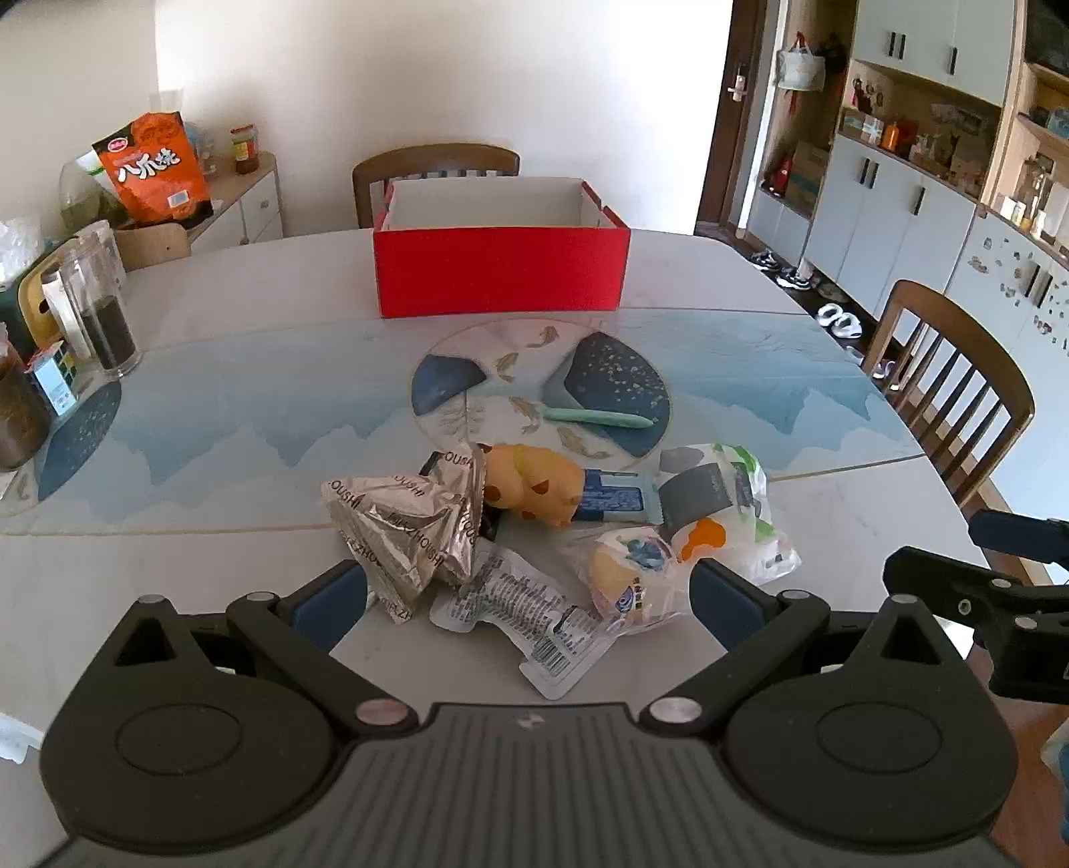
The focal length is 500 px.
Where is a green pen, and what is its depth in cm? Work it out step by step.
Pixel: (598, 418)
Edge pixels: (542, 412), (652, 423)
Apparent size = √((652 − 542)² + (423 − 412)²) = 111 px
Actual size ≈ 9.7 cm
Distance from the camera = focal length × actual size ÷ apparent size = 500 × 9.7 ÷ 111 = 43.7 cm
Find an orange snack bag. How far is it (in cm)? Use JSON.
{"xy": [158, 167], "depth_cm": 59.1}
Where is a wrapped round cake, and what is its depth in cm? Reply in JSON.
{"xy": [632, 575], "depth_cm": 27.3}
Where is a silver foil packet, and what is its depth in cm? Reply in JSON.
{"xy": [408, 528], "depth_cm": 27.3}
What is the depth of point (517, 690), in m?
0.26
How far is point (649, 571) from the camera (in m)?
0.28
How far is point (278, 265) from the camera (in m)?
0.65
